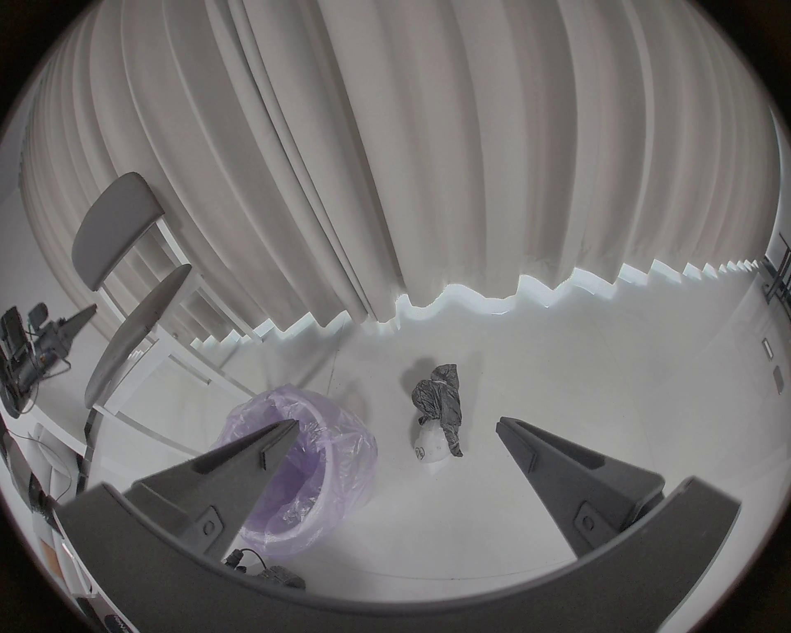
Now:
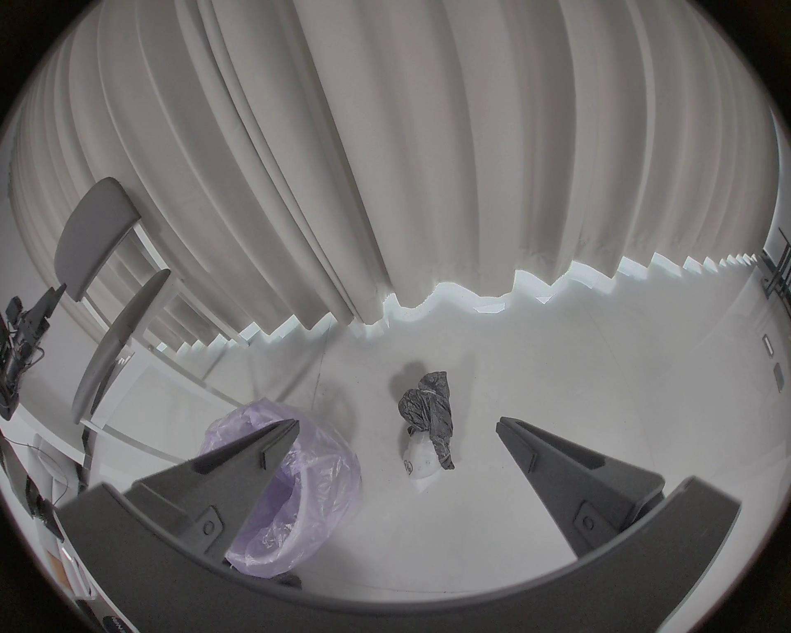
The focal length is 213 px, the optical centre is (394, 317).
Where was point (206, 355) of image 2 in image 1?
[219, 350]
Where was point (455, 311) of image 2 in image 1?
[463, 312]
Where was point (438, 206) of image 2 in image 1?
[450, 213]
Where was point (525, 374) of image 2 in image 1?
[529, 370]
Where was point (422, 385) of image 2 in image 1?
[434, 376]
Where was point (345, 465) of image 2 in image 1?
[366, 443]
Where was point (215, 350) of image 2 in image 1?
[227, 345]
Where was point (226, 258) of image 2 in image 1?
[247, 256]
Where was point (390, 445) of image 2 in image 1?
[401, 435]
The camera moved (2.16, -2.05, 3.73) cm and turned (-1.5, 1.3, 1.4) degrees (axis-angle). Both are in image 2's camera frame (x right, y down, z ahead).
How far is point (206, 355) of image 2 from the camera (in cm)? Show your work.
Same point in image 1: (219, 350)
Lens distortion: too large to triangulate
Depth by eye ≈ 82.3 cm
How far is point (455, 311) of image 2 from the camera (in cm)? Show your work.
Same point in image 1: (463, 312)
Lens distortion: small
With the camera's turn undone = (463, 312) rotated by (1.5, -1.3, -1.4) degrees = (458, 305)
Disparity in y = 305 - 311 = -6 px, too small to triangulate
Depth by eye ≈ 61.3 cm
